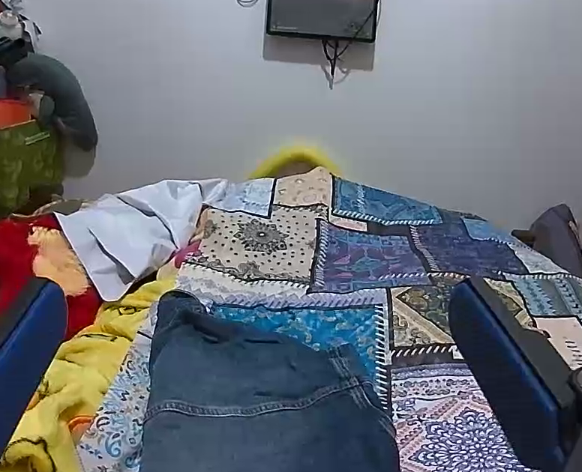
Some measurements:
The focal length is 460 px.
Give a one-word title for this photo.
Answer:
Bedroom
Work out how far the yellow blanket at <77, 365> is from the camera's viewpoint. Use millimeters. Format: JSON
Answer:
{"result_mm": 497}
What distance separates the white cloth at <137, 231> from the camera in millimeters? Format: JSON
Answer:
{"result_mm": 866}
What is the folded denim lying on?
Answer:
The patchwork bedspread
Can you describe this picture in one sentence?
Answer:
A pair of dark blue jeans or similar denim lies on a bed with a patchwork cover, beside white, red and yellow fabrics, with a dark screen on the wall behind and gripper jaws at both sides.
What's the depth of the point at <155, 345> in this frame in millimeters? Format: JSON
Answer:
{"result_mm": 536}
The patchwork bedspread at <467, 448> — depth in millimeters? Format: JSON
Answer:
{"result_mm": 443}
